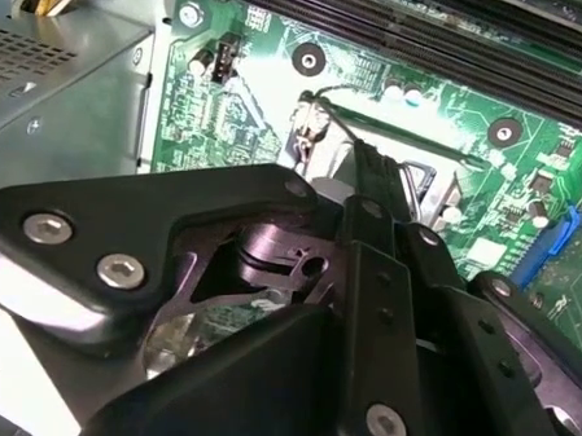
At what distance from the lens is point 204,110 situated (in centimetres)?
20.0

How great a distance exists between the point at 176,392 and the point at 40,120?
4.07 inches

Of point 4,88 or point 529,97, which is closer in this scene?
point 4,88

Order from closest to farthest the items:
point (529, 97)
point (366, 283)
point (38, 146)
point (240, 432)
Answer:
point (240, 432), point (366, 283), point (38, 146), point (529, 97)

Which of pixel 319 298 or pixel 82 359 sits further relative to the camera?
pixel 319 298

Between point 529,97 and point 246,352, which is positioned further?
point 529,97

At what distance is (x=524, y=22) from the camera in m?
0.154

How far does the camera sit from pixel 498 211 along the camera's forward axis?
7.86 inches

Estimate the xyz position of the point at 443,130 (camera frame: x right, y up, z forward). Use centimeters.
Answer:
(5.7, 3.3, 18.5)

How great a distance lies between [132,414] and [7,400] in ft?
0.102

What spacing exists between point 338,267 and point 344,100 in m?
0.102

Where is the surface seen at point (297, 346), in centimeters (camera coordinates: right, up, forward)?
(0.1, -2.0, 7.9)

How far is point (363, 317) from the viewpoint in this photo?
8.1 cm

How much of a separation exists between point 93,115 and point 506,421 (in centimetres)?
15.1

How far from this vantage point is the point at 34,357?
6.8cm

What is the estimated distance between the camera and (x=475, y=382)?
79 millimetres

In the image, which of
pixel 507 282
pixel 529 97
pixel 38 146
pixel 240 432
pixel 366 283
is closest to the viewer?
pixel 240 432

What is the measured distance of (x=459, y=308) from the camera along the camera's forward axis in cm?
9.5

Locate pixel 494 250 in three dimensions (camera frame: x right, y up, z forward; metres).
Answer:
(0.086, -0.014, 0.210)

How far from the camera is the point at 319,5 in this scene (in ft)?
0.541

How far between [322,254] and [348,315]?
37 mm

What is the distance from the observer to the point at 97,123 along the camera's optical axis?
0.579 feet
